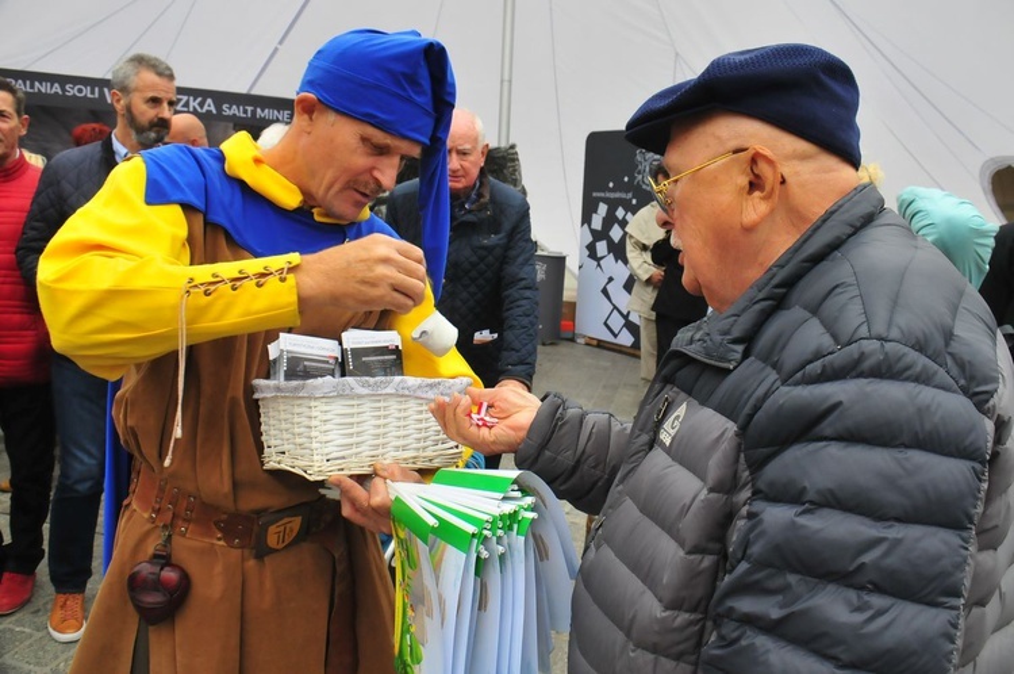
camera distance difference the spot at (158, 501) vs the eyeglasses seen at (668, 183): 0.30 m
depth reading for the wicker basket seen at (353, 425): 1.61 m
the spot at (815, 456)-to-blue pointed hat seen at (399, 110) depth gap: 0.55 m
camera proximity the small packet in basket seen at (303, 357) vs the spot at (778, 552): The spot at (778, 552)
